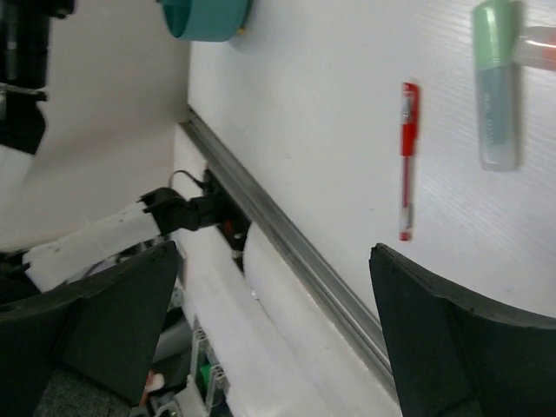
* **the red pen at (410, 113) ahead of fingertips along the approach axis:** 0.180 meters.
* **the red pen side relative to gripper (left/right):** Right.
